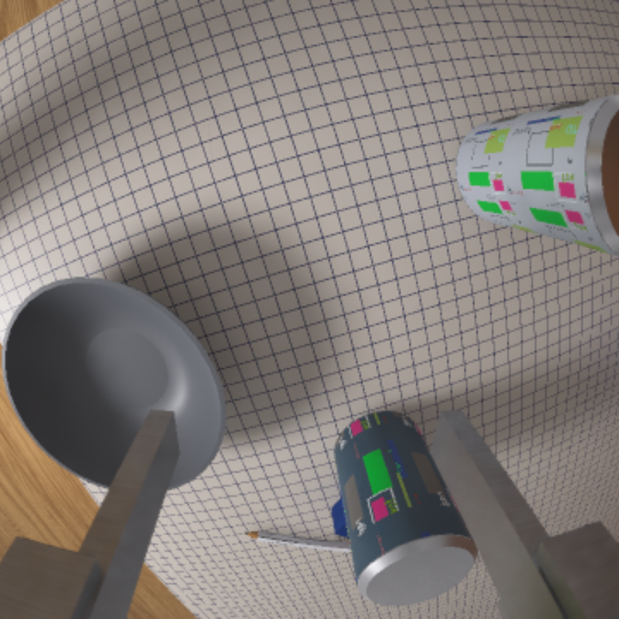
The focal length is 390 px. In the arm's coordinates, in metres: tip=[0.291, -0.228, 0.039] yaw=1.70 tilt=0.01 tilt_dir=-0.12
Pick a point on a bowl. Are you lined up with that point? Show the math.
Bowl: at (109, 377)
Spot straight below the gripper: (293, 299)
Error right in the picture ≈ -0.127 m
Error up in the picture ≈ -0.056 m
Picture right, in the arm's axes = (cos(yaw), sin(yaw)) = (cos(1.70), sin(1.70)) = (-0.129, 0.992)
Picture up, in the arm's axes = (-sin(yaw), cos(yaw)) = (-0.992, -0.129)
Move = error right × picture right + error up × picture up = -0.127 × (-0.129, 0.992) + (-0.056) × (-0.992, -0.129) = (0.072, -0.119) m
Goal = tip + move = (0.291, -0.228) + (0.072, -0.119) = (0.363, -0.347) m
Distance to move = √(0.072² + (-0.119)²) = 0.139 m
Lined up (within 0.02 m)? 0.139 ≥ 0.02, so no
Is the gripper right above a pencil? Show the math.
Pencil: at (300, 540)
Spot straight below the gripper: (293, 299)
Error right in the picture ≈ 0.013 m
Error up in the picture ≈ -0.217 m
Picture right, in the arm's axes = (cos(yaw), sin(yaw)) = (cos(1.70), sin(1.70)) = (-0.129, 0.992)
Picture up, in the arm's axes = (-sin(yaw), cos(yaw)) = (-0.992, -0.129)
Move = error right × picture right + error up × picture up = 0.013 × (-0.129, 0.992) + (-0.217) × (-0.992, -0.129) = (0.214, 0.041) m
Goal = tip + move = (0.291, -0.228) + (0.214, 0.041) = (0.505, -0.187) m
Distance to move = √(0.214² + 0.041²) = 0.218 m
Lined up (within 0.02 m)? 0.218 ≥ 0.02, so no
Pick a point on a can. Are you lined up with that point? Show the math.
Can: at (399, 513)
Spot straight below the gripper: (293, 299)
Error right in the picture ≈ 0.053 m
Error up in the picture ≈ -0.081 m
Picture right, in the arm's axes = (cos(yaw), sin(yaw)) = (cos(1.70), sin(1.70)) = (-0.129, 0.992)
Picture up, in the arm's axes = (-sin(yaw), cos(yaw)) = (-0.992, -0.129)
Move = error right × picture right + error up × picture up = 0.053 × (-0.129, 0.992) + (-0.081) × (-0.992, -0.129) = (0.074, 0.063) m
Goal = tip + move = (0.291, -0.228) + (0.074, 0.063) = (0.365, -0.165) m
Distance to move = √(0.074² + 0.063²) = 0.097 m
Lined up (within 0.02 m)? 0.097 ≥ 0.02, so no
